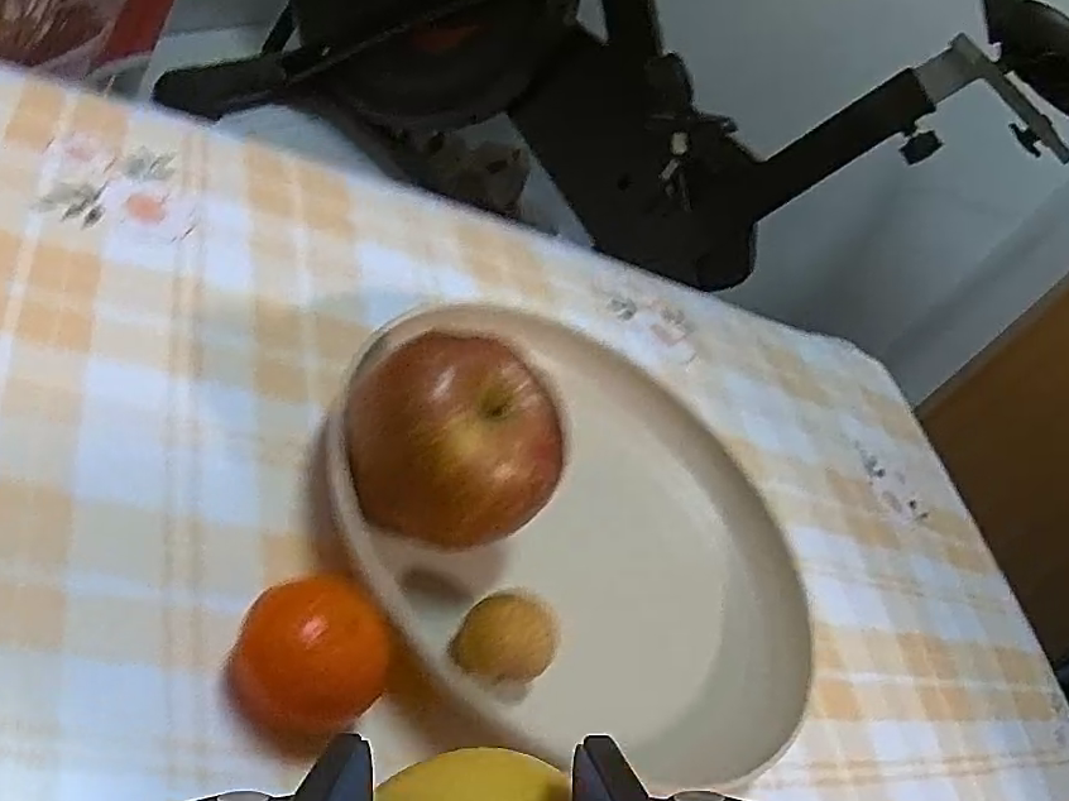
What would you say the width of the red apple at (456, 436) is? Tell me briefly.
About 63 millimetres.
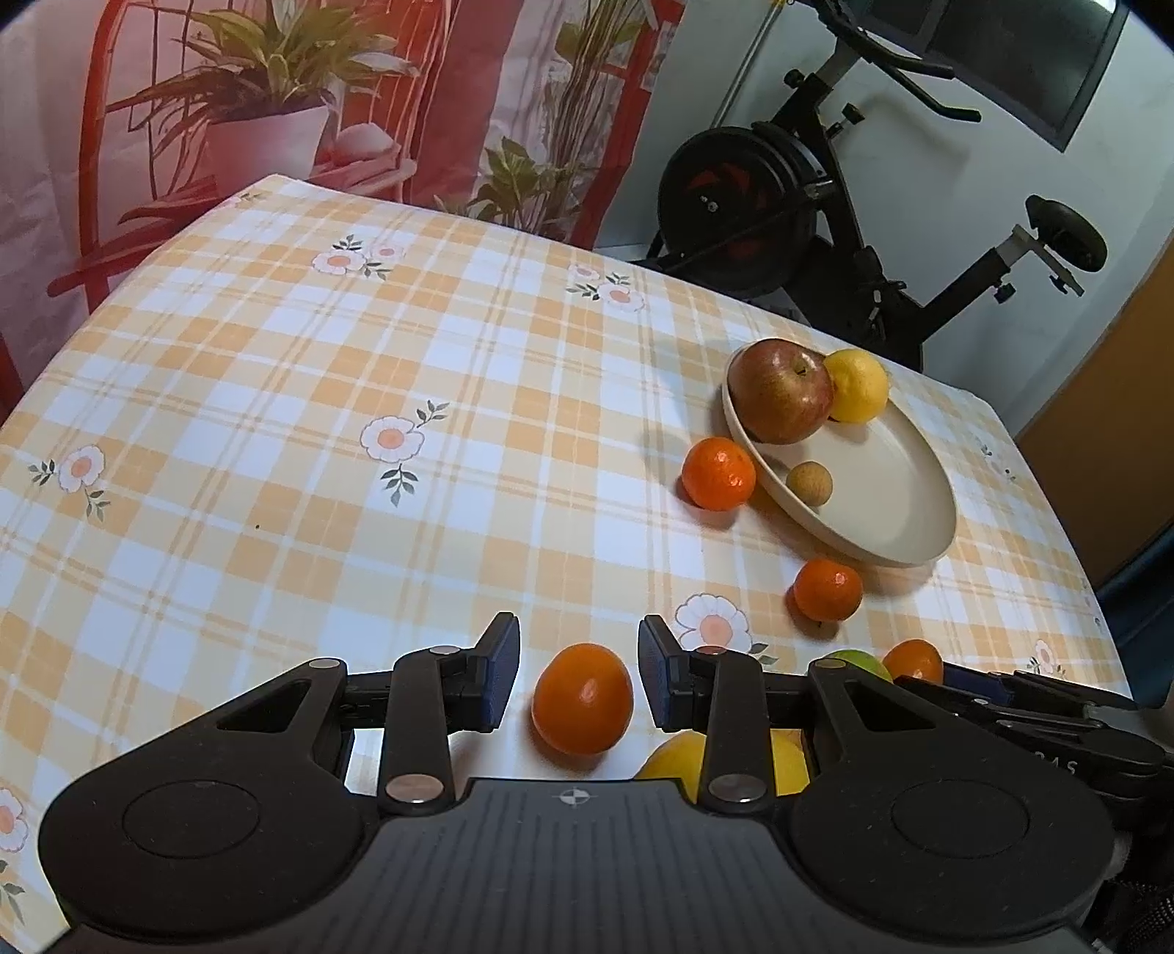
What would you say the width of the tangerine at (719, 472) is? Tell me briefly.
About 38 millimetres.
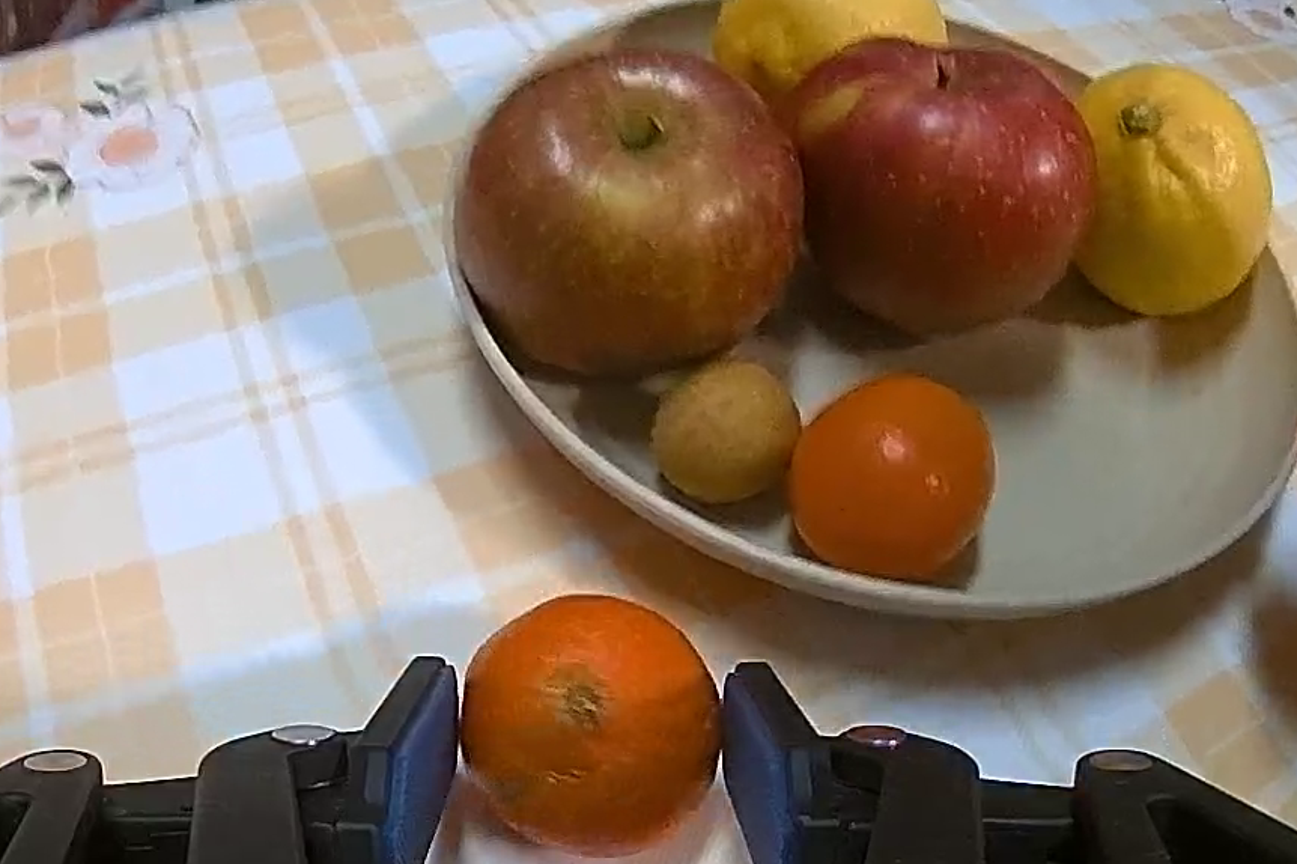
What would you say the width of the small tan fruit at (724, 429) is? Tell me briefly.
About 26 millimetres.
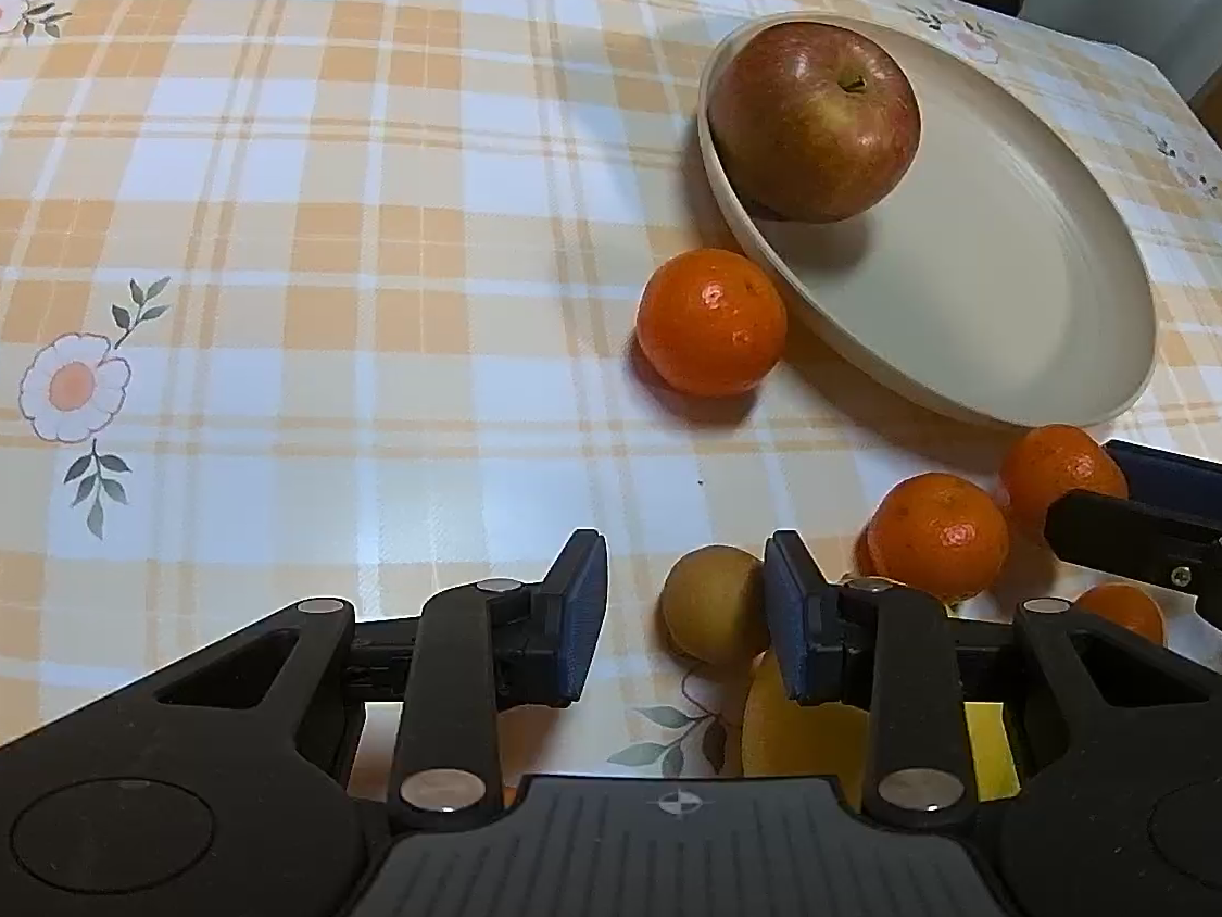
What would you say the width of the apple at (816, 121) is? Tell me briefly.
About 63 millimetres.
